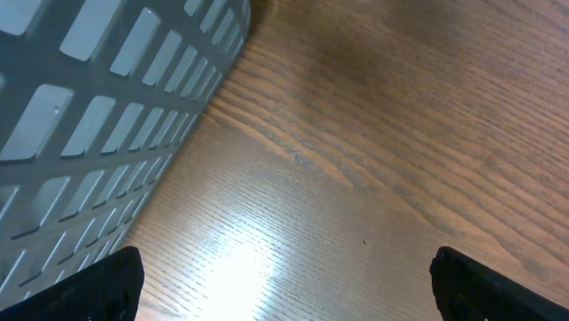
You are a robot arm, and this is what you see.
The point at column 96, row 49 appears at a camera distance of 94mm.
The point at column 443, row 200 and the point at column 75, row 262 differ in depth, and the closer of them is the point at column 75, row 262.
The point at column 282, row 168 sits 278mm from the camera.
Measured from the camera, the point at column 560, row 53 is 253mm away.
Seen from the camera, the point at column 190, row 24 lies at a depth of 140mm.
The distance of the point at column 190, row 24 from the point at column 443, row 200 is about 246mm.
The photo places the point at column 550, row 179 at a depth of 257mm.
